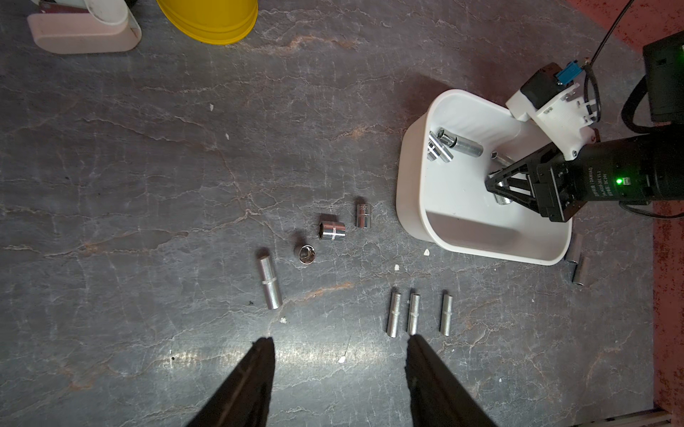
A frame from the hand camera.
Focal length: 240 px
(1) Distance from the end of the fingers to the socket located at <503, 199>, please. Use metres. Digits only.
Solution: 0.361
